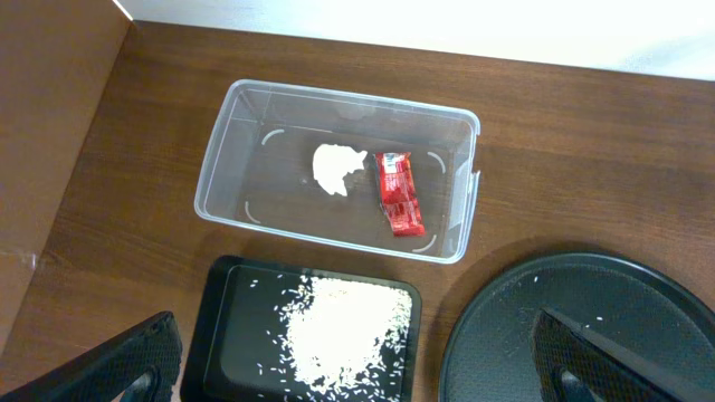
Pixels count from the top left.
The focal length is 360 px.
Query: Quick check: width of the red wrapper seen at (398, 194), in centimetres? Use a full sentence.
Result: A gripper closing on the red wrapper seen at (398, 194) needs an opening of about 4.8 centimetres.
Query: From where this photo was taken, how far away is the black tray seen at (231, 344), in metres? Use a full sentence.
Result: In camera coordinates, the black tray seen at (231, 344) has a depth of 0.470 metres.
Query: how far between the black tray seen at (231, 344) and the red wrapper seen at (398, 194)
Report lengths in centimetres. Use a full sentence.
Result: Measured point to point, the black tray seen at (231, 344) and the red wrapper seen at (398, 194) are 29.5 centimetres apart.
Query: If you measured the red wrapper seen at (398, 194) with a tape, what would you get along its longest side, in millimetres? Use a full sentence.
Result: The real-world length of the red wrapper seen at (398, 194) comes to approximately 117 millimetres.
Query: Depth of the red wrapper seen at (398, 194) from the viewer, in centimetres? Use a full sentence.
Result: Along the camera's viewing axis, the red wrapper seen at (398, 194) is 50.0 centimetres out.
